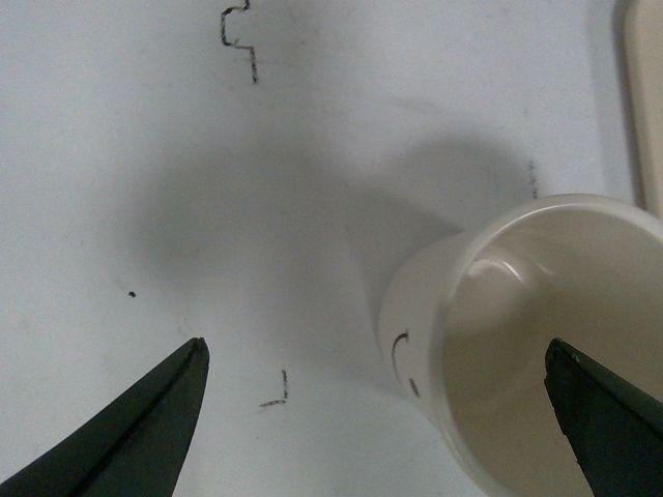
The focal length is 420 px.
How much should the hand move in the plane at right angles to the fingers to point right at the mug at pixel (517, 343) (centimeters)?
Right 8.2 centimeters, then down 6.9 centimeters
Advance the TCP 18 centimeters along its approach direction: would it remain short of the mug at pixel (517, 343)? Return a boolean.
False
